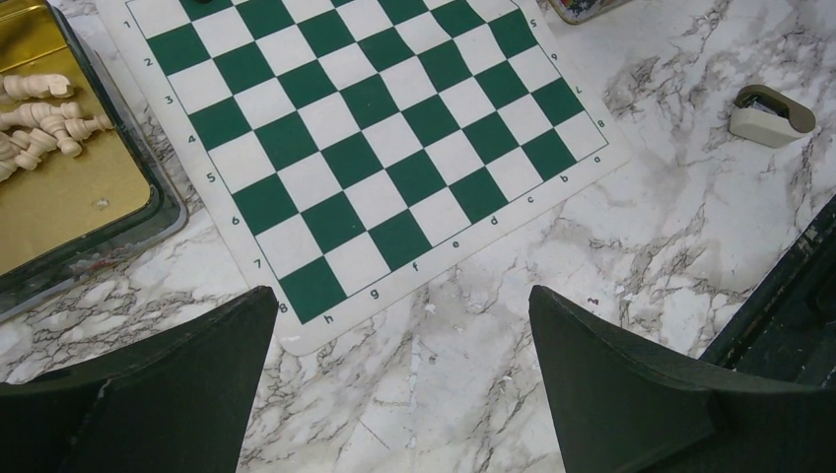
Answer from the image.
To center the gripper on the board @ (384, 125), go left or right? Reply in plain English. For alignment with the board @ (384, 125), the direction of travel is left.
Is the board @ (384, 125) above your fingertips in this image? Yes.
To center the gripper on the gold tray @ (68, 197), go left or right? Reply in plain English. For alignment with the gold tray @ (68, 197), the direction of travel is left.
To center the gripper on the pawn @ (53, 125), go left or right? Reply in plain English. For alignment with the pawn @ (53, 125), the direction of travel is left.
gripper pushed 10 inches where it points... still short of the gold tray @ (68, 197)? no
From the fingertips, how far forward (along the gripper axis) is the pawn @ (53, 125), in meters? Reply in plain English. The approach-axis offset between the TCP and the pawn @ (53, 125) is 0.171 meters.
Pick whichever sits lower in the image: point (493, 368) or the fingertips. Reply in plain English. In the image, point (493, 368) appears lower than the fingertips.
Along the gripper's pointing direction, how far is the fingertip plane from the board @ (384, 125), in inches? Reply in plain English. In the pointing direction, the distance still to close between the jaws and the board @ (384, 125) is 8.5 inches.
